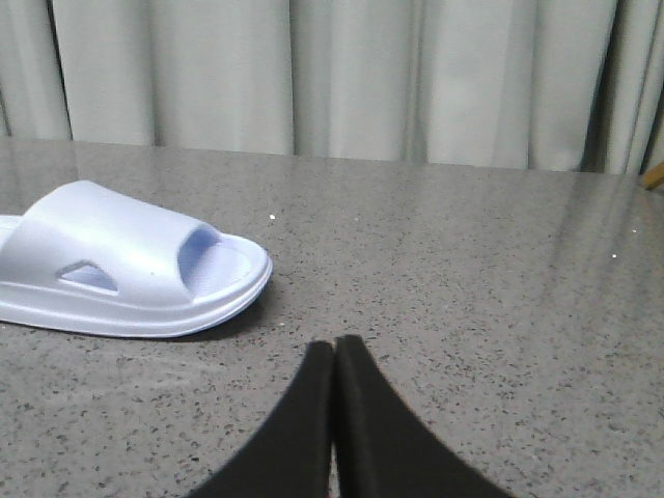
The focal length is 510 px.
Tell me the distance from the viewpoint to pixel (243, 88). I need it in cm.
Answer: 59.4 cm.
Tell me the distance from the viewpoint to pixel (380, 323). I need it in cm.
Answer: 29.7 cm.
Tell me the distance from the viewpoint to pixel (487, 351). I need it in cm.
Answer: 27.8 cm.
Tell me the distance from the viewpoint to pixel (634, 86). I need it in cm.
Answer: 60.3 cm.
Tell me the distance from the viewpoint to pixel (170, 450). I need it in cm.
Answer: 20.6 cm.
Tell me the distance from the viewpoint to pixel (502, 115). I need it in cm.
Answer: 61.8 cm.
